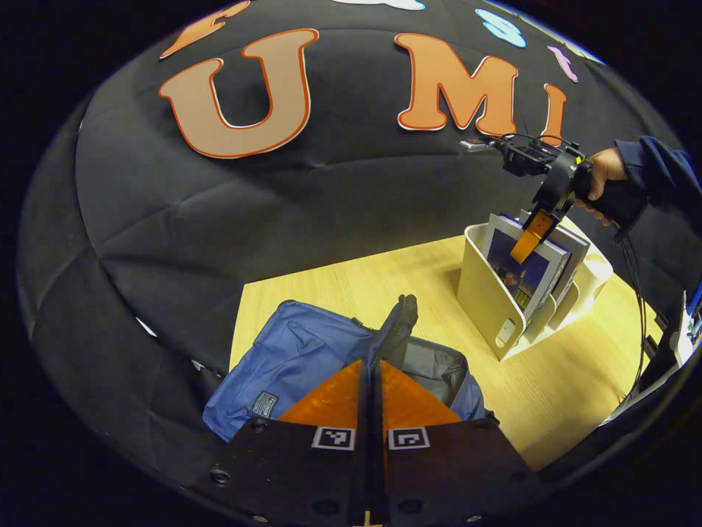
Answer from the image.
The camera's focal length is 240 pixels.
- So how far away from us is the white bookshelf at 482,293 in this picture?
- 15.4 inches, roughly.
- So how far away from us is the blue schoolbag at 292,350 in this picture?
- 13.3 inches, roughly.
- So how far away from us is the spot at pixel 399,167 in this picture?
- 19.2 inches, roughly.
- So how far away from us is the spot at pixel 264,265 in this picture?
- 25.3 inches, roughly.
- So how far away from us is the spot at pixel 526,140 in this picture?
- 16.0 inches, roughly.
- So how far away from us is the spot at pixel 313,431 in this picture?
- 2.4 inches, roughly.
